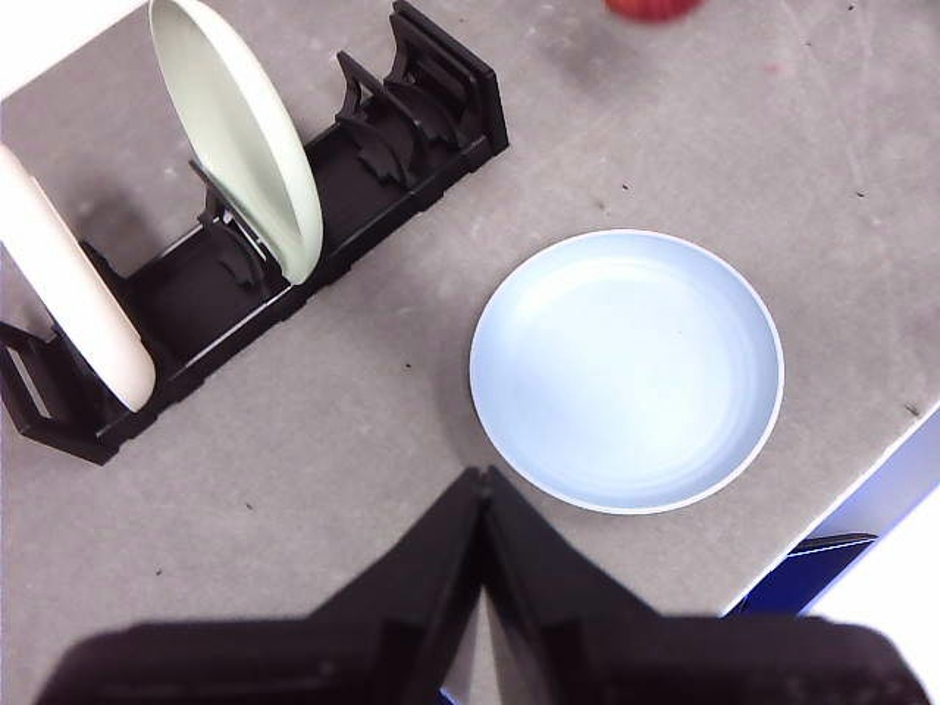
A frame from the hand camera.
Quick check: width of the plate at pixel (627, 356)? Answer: approximately 19.9 centimeters
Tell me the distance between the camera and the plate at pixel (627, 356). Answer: approximately 45.3 centimeters
